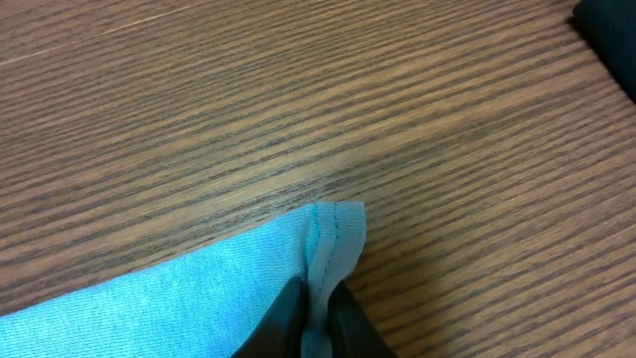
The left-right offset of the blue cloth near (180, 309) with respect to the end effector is 4.0 centimeters to the left.
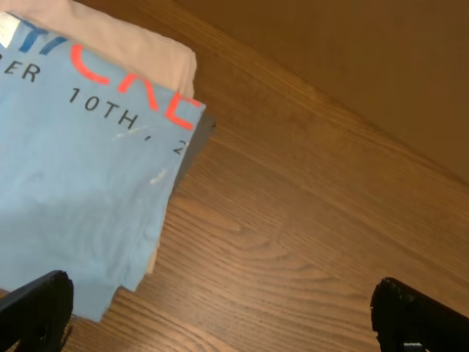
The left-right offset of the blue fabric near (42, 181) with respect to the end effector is 15.3 centimeters to the left.
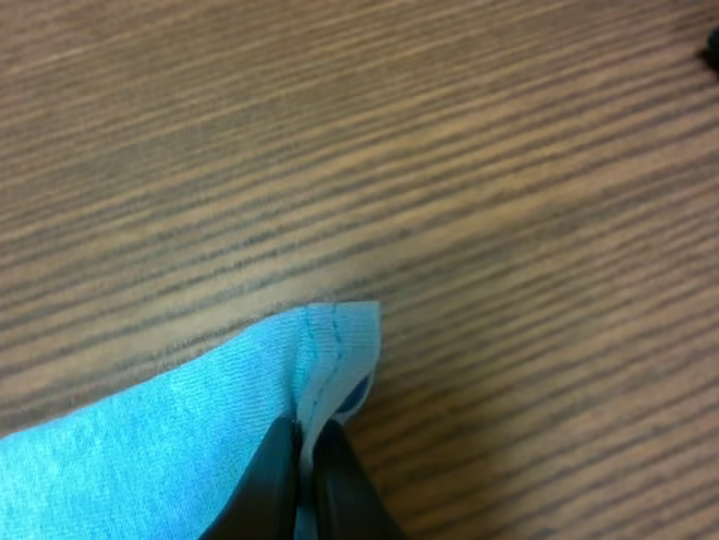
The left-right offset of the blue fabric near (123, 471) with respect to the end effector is 3.6 centimeters to the left.
